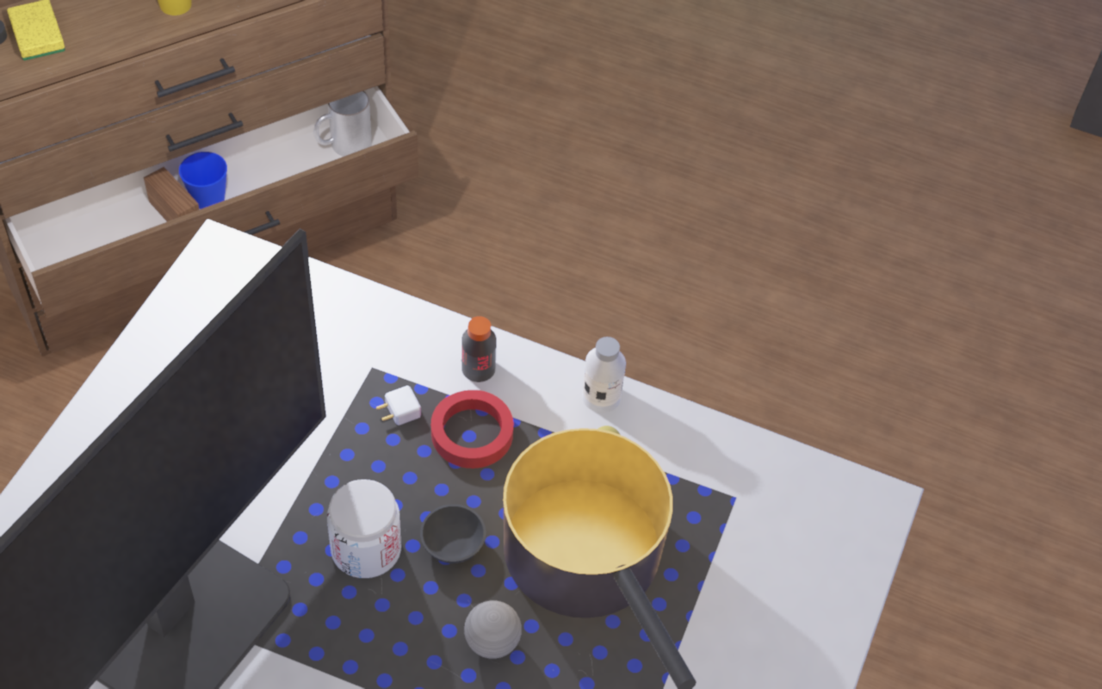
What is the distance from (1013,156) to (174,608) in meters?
2.379

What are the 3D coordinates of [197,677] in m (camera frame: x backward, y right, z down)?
(-1.874, -0.407, 0.383)

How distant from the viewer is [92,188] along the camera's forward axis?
2987 mm

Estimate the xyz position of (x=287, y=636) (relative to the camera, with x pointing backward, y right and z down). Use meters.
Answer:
(-1.921, -0.311, 0.344)

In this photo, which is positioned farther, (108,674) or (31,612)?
(108,674)

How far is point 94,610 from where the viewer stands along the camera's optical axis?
5.551ft

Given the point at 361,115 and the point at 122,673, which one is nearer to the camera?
the point at 122,673

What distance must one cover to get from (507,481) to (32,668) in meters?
0.577

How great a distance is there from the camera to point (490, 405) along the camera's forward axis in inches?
82.84

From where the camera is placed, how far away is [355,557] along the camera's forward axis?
192.5 centimetres

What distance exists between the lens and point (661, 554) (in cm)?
196.5

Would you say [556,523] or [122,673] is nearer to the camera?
[122,673]

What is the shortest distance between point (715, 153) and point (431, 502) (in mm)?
1737

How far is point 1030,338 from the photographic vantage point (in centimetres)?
331.4

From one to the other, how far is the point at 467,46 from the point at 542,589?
207.1 cm

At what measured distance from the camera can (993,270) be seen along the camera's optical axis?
11.215ft

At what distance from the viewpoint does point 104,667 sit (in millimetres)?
1778
